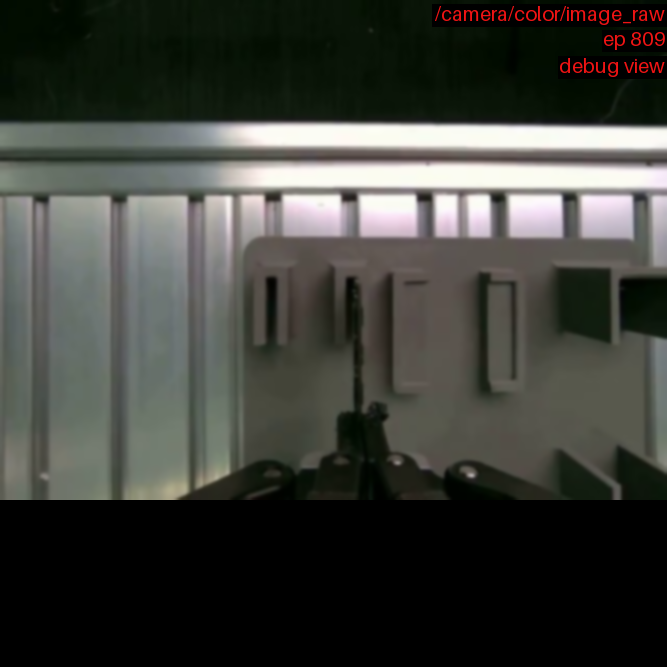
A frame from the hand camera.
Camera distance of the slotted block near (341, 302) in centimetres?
19.1
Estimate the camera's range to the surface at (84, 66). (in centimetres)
100.1
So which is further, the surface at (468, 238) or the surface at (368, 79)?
surface at (368, 79)
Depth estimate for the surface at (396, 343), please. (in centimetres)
19.6
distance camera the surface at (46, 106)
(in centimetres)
100.6
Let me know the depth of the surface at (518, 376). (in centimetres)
19.9
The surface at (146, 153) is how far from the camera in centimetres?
21.1
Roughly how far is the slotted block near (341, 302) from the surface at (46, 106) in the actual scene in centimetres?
114.8
